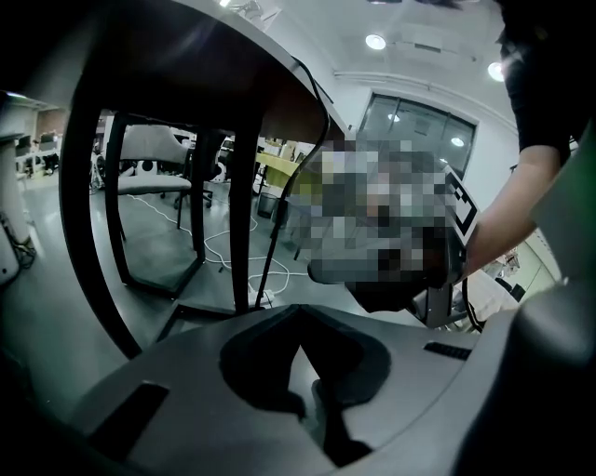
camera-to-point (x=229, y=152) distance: 244.2 centimeters.
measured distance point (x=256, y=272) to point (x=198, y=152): 69.8 centimeters.
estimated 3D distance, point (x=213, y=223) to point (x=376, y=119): 491.8 centimeters.
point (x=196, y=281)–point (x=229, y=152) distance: 285.1 centimeters.
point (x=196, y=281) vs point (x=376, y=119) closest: Point (x=196, y=281).
